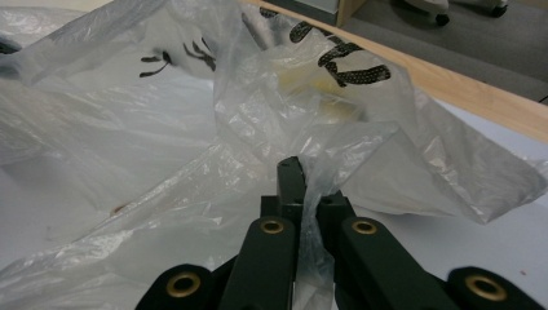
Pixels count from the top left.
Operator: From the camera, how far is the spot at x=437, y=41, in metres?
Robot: 1.405m
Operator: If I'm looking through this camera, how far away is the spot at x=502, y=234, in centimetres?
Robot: 25.7cm
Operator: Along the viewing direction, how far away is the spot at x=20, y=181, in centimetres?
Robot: 28.9cm
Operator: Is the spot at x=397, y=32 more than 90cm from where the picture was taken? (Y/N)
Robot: Y
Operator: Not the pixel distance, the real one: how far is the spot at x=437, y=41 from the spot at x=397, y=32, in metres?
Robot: 0.199m
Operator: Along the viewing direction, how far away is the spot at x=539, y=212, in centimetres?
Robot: 26.7cm
